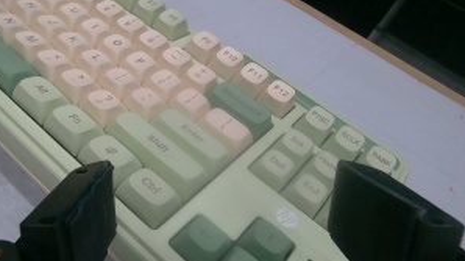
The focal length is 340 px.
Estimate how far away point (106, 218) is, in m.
0.090
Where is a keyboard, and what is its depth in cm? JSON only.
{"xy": [78, 67], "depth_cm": 17.7}
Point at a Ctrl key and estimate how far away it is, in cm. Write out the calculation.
Pixel: (144, 193)
Edge pixels: (127, 177), (169, 215)
Size in pixels = √((169 − 127)² + (215 − 177)²) = 57 px
Physical size ≈ 2.2 cm
Depth = focal length × physical size ÷ size in pixels = 340 × 2.2 ÷ 57 = 13.1 cm
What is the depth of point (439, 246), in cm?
6.7
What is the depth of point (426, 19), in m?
1.328
